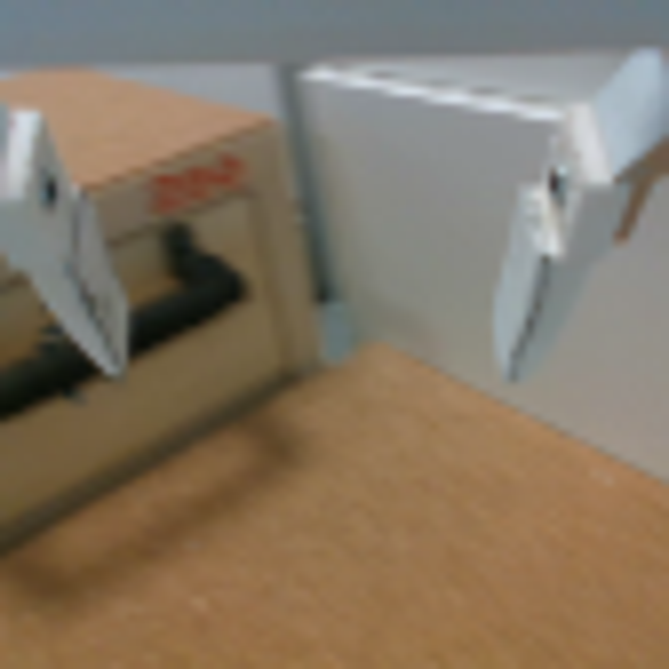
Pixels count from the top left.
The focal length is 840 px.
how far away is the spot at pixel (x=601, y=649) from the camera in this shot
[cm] Around 50.1 cm
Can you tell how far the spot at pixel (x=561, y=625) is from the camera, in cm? Around 51.9 cm
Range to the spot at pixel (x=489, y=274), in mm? Around 670 mm
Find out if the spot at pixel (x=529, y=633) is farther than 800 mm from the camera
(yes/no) No
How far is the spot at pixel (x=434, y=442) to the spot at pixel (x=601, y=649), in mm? Around 219 mm
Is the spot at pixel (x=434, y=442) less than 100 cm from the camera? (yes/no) Yes
